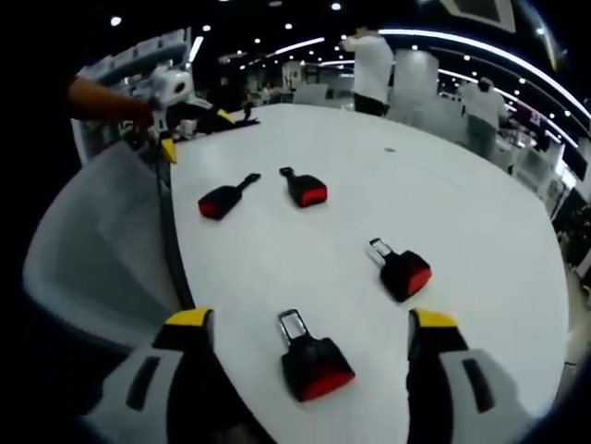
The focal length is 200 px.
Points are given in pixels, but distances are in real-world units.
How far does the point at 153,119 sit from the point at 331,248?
0.384 metres

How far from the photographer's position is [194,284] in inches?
8.30

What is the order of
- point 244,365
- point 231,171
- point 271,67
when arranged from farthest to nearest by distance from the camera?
1. point 271,67
2. point 231,171
3. point 244,365

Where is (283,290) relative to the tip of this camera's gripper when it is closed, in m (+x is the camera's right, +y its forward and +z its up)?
(-0.024, 0.082, -0.008)

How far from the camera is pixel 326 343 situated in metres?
0.141

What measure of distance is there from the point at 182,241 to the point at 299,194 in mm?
204

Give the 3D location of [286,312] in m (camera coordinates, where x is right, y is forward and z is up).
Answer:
(-0.015, 0.185, -0.086)

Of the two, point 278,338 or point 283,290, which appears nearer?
point 278,338

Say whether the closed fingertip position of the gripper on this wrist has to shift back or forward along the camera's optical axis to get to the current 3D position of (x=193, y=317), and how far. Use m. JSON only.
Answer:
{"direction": "back", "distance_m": 0.035}

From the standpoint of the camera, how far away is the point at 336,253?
9.68 inches

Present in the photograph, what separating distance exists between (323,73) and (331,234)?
6.188m

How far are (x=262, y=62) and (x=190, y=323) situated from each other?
675.9cm

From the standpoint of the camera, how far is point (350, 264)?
0.764 ft

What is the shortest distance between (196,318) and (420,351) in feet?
0.386

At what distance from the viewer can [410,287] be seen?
174 millimetres

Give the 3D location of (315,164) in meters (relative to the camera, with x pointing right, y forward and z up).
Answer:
(0.032, 0.452, 0.152)

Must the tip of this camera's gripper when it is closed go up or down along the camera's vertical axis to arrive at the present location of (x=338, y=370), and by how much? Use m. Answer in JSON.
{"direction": "down", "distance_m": 0.047}

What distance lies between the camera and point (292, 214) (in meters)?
0.308

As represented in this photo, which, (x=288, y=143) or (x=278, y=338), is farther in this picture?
(x=288, y=143)

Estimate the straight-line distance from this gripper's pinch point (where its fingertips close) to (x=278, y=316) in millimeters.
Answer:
69

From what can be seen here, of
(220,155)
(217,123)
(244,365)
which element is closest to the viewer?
(244,365)

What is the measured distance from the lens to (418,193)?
355 millimetres

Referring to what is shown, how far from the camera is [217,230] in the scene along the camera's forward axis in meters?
0.284

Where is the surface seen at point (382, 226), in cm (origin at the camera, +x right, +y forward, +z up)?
(12.4, 28.3, 0.2)

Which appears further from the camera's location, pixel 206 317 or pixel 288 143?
pixel 288 143

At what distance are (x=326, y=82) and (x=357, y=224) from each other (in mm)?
6083

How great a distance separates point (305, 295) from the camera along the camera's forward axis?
0.666ft
